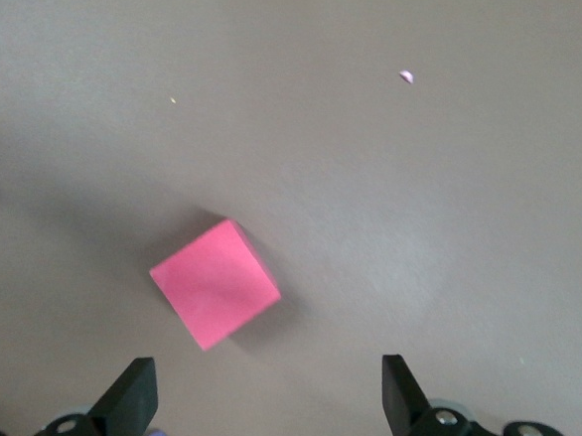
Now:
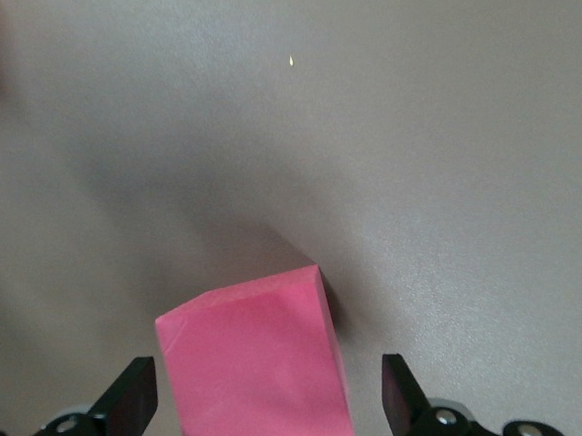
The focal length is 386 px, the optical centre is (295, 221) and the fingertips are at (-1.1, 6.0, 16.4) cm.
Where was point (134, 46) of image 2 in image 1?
[63, 120]
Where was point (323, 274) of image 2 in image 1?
[240, 225]
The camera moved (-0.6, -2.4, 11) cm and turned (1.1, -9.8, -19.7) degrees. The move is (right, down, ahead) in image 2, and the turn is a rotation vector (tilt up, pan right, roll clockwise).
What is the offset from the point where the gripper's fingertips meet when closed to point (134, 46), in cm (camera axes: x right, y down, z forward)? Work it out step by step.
Match in image 1: (63, 120)
Lens distortion: small
Without the rotation = (63, 120) rotated by (-1.1, 9.8, 19.7) degrees = (186, 79)
Parallax in x = 186 - 134 = 52 px
Pixels from centre = 186 - 295 = -109 px
Depth = (focal length · move right - pixels from centre · move ahead) / parallax = (386 · (-0.6) - (-109) · 11) / 52 = (-231.6 - (-1199)) / 52 = 967.4 / 52 = 18.6 cm
Right of the camera = (x - centre x) · depth / focal length = (134 - 295) · 18.6 / 386 = -7.8 cm
Down from the camera = (y - centre y) · depth / focal length = (46 - 221) · 18.6 / 386 = -8.4 cm
From the fingertips = (right, down, depth) - fingertips = (-7.8, -8.4, 18.6) - (-1.1, 6.0, 16.4) = (-6.7, -14.4, 2.2) cm
Between the fingers? no
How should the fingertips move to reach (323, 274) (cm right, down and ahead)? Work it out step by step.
Match in image 1: (240, 225)
Lens distortion: small
Without the rotation = (240, 225) rotated by (-1.1, 9.8, 19.7) degrees = (306, 225)
Parallax in y = 225 - 274 = -49 px
Pixels from centre = 225 - 221 = 4 px
Depth = (focal length · move down - pixels from centre · move ahead) / parallax = (386 · (-2.4) - 4 · 11) / (-49) = (-926.4 - 44) / (-49) = -970.4 / (-49) = 19.8 cm
Right of the camera = (x - centre x) · depth / focal length = (323 - 295) · 19.8 / 386 = 1.4 cm
Down from the camera = (y - centre y) · depth / focal length = (274 - 221) · 19.8 / 386 = 2.7 cm
From the fingertips = (right, down, depth) - fingertips = (1.4, 2.7, 19.8) - (-1.1, 6.0, 16.4) = (2.5, -3.3, 3.4) cm
Between the fingers? no
